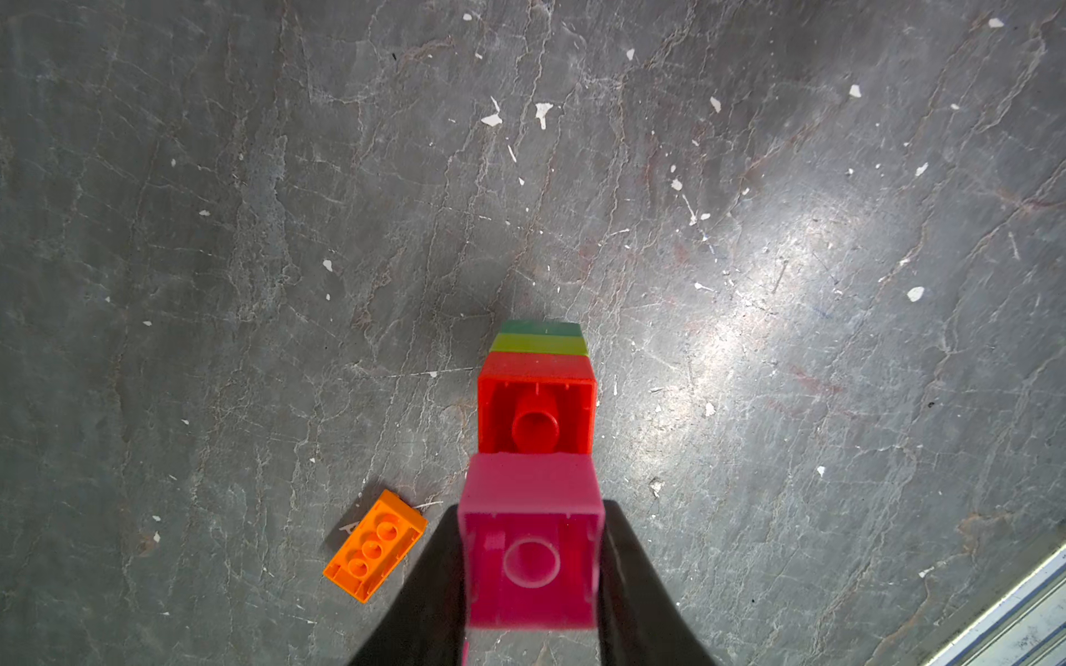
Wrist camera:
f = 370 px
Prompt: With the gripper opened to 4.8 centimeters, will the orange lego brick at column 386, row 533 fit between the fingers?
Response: Yes

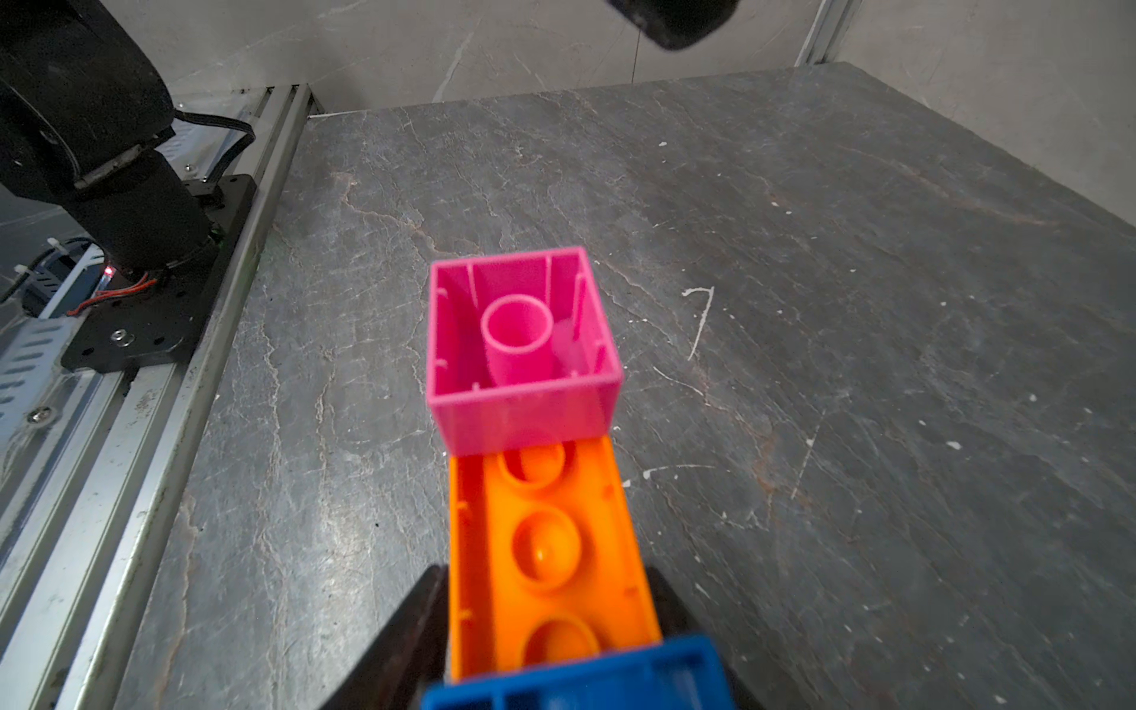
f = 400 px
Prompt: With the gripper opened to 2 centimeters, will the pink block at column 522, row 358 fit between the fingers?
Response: No

